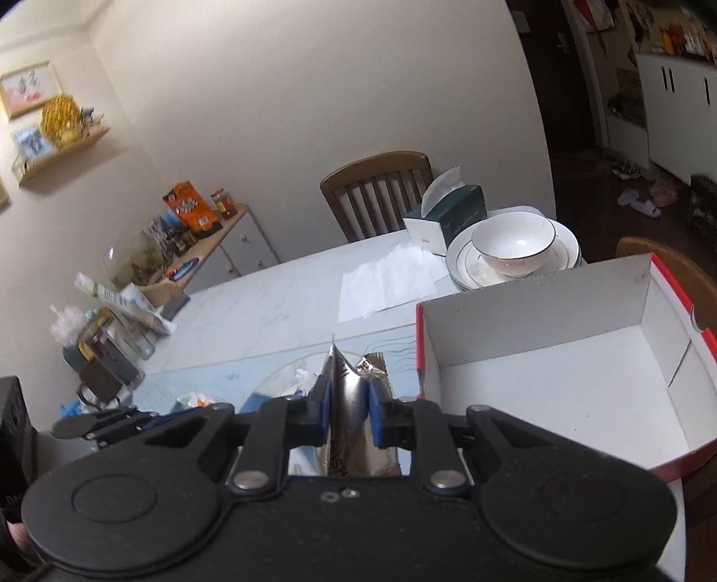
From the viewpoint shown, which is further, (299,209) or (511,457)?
(299,209)

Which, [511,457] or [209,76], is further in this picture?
[209,76]

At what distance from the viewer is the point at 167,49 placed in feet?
3.076

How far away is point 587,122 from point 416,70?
229.4 centimetres

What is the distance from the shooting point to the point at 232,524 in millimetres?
44

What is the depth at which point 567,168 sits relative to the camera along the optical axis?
83.33 inches

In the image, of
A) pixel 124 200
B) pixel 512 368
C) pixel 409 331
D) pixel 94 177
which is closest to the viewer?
pixel 512 368

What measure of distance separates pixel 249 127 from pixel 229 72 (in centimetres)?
26.2

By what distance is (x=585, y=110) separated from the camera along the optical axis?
78.72 inches

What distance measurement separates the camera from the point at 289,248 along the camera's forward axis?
5.074ft

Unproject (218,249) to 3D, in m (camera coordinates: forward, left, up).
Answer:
(1.177, 0.496, 0.215)

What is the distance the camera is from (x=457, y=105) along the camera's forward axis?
1.034m

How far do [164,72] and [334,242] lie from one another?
1139 mm

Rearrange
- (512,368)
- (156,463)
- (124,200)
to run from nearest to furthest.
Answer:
(156,463) < (512,368) < (124,200)

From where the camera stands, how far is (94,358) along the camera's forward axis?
2.137 ft

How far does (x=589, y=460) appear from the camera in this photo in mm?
53

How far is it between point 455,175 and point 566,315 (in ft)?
1.243

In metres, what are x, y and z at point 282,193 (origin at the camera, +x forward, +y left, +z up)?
(1.365, 0.294, 0.486)

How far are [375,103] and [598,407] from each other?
1195 millimetres

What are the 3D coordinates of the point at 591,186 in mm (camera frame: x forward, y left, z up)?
(1835, -1734, 865)

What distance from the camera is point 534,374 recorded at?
33.5 centimetres

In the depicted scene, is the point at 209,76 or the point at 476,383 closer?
the point at 476,383

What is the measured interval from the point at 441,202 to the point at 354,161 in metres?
0.791
